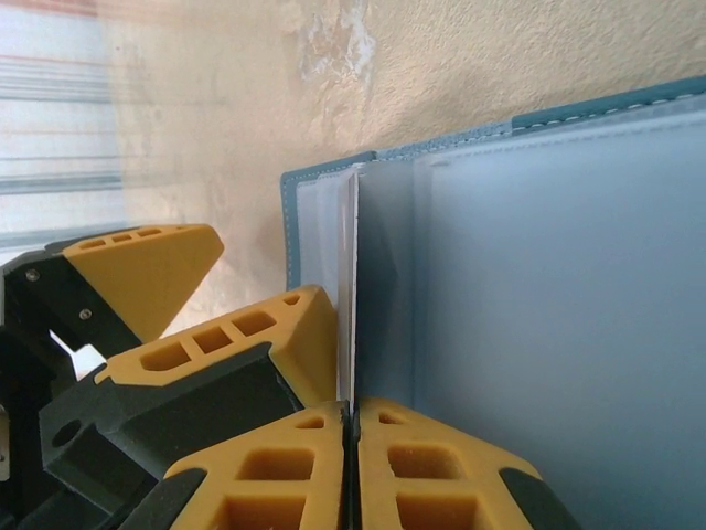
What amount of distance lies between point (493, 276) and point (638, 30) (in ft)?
0.153

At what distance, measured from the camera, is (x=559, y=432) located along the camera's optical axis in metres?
0.084

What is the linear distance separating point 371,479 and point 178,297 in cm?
17.1

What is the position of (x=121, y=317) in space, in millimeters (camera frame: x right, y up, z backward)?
(-103, -25, -195)

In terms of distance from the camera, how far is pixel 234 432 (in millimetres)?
98

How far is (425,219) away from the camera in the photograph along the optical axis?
0.333 feet

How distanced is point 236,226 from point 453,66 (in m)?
0.153

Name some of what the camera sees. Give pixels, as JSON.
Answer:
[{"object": "thin credit card", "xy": [353, 298]}]

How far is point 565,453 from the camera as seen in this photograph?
0.275 feet

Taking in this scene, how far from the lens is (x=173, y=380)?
0.093 metres

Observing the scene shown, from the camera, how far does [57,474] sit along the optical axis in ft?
0.270

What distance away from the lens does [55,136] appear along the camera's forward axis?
0.567m

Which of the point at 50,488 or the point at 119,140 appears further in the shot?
the point at 119,140

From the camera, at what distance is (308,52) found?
0.138m

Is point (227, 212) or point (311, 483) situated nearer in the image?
point (311, 483)

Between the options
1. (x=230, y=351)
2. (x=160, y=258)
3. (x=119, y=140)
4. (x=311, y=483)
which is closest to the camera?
(x=311, y=483)

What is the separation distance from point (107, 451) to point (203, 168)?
19.4 cm

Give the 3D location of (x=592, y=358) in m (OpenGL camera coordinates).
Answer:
(0.043, -0.017, -0.076)
